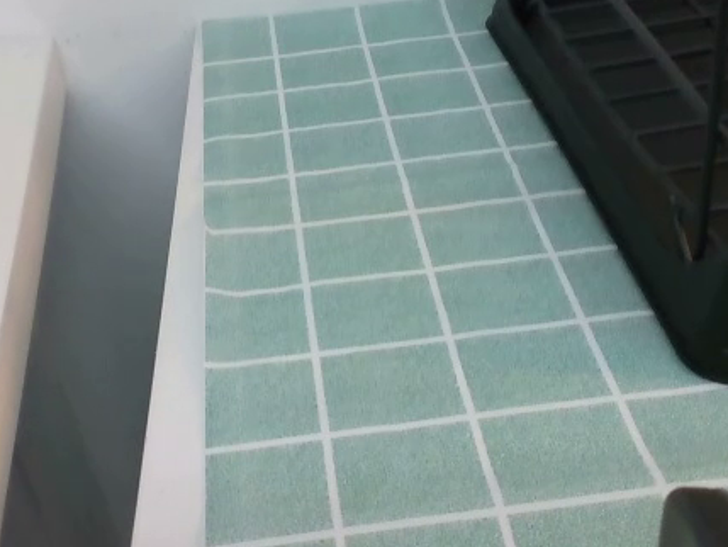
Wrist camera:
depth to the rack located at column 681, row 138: 17.9 inches
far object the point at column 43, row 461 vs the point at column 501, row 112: the point at column 43, row 461
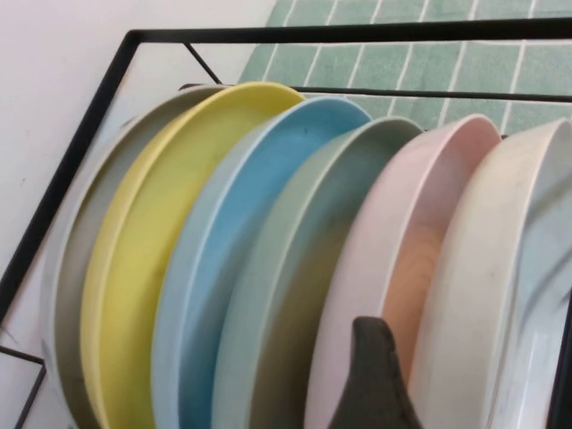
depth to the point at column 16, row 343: 14.0 inches
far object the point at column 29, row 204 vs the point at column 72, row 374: the point at column 29, row 204
